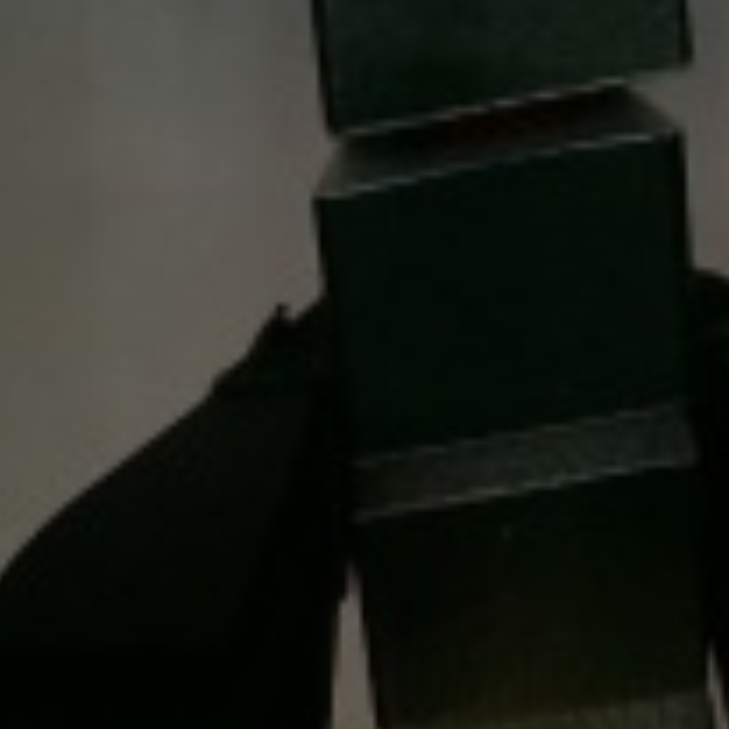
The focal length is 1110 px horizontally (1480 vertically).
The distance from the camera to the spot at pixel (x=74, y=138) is 18.6 centimeters.
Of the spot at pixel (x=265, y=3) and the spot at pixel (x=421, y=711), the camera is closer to the spot at pixel (x=421, y=711).
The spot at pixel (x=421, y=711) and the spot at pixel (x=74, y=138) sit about 10.8 centimeters from each other.
